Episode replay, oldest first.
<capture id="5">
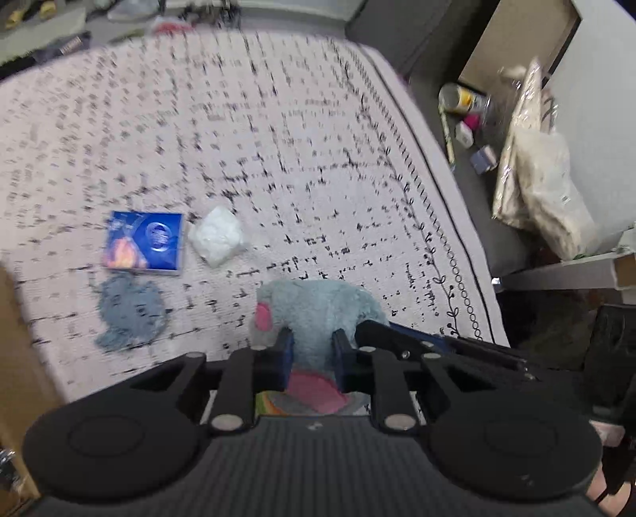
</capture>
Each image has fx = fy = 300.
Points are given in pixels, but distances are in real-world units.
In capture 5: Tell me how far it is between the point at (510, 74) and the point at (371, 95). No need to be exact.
0.38 m

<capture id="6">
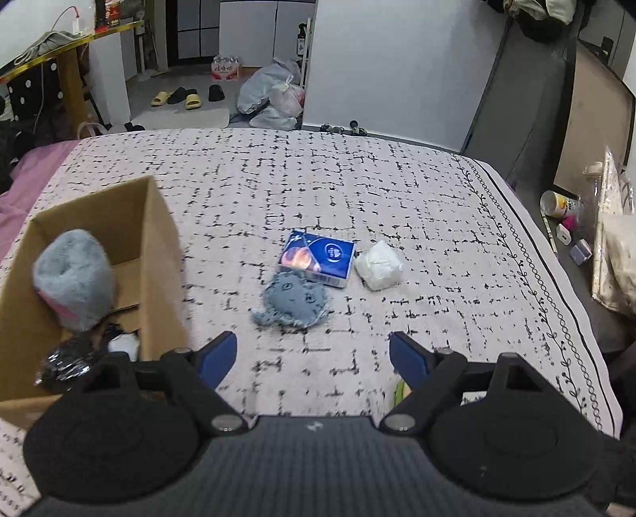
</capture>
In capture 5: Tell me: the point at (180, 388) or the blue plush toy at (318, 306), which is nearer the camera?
the point at (180, 388)

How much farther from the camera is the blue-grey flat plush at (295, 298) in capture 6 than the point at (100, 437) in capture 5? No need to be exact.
0.23 m

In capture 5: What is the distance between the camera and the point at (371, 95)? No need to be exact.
0.40 m

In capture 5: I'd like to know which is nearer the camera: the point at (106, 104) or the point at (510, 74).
the point at (106, 104)

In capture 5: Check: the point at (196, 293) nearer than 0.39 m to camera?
yes

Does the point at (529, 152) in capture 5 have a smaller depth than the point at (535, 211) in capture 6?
yes

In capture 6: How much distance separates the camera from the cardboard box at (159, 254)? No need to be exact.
0.20 m

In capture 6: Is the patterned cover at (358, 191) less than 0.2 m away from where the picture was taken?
no

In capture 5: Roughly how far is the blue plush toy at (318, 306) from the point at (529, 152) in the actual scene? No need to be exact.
0.55 m

